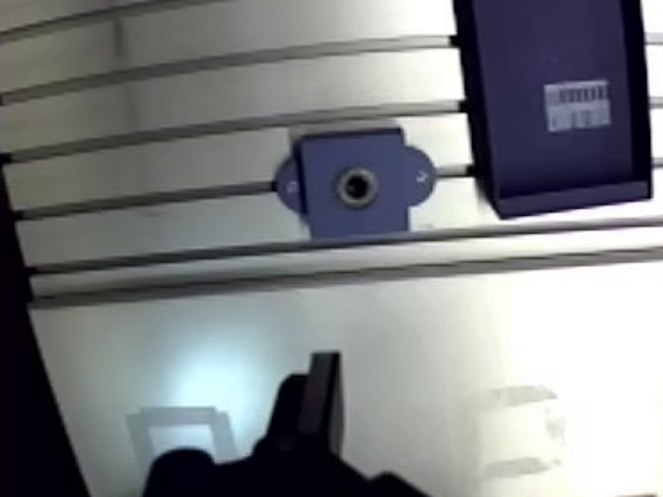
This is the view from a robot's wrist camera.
* **the spot at pixel x=217, y=351 vs the small white label near x=578, y=108 closest:** The small white label near x=578, y=108
* **the housing near x=351, y=181 z-depth:** 50.3 centimetres
* **range to the spot at pixel x=170, y=136:** 51.9 centimetres
* **camera range to the spot at pixel x=395, y=269:** 54.3 centimetres
* **camera-to-spot at pixel x=622, y=449 distance:** 58.1 centimetres
* **lens-to-spot at pixel x=506, y=354 distance:** 55.3 centimetres
* **depth reading for the spot at pixel x=6, y=109:** 51.1 centimetres
